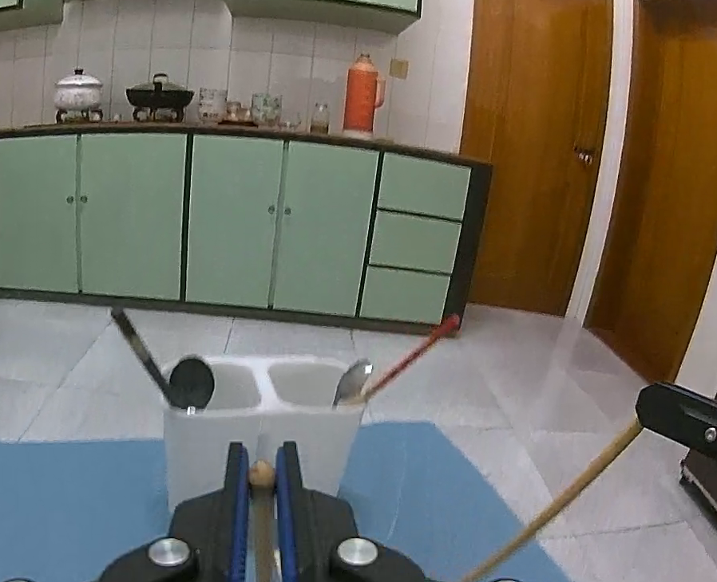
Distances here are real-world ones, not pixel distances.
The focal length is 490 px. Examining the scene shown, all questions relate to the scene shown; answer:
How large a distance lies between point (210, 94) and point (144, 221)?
58.4 cm

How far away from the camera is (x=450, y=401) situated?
5.418ft

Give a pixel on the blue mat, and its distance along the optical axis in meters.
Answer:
[1,534], 0.272 meters

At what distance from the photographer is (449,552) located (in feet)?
1.213

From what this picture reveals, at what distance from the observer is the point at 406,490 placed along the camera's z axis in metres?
0.442

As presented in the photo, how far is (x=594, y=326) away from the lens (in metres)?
2.703

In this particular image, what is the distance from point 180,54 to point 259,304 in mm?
1303

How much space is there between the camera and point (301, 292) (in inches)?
79.04

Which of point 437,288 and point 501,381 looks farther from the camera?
point 437,288

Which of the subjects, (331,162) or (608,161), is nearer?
(331,162)

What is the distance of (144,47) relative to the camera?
204.4 cm

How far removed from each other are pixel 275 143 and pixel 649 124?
6.976ft

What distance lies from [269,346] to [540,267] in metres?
1.713

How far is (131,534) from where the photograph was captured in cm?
31.9

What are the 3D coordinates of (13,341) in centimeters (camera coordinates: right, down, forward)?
(-125.3, 16.4, 147.4)

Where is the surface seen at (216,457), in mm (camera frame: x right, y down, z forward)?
(-96, 116, 317)

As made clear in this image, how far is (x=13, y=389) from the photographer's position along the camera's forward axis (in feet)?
3.978

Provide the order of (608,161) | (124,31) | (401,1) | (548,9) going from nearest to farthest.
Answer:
1. (401,1)
2. (124,31)
3. (548,9)
4. (608,161)
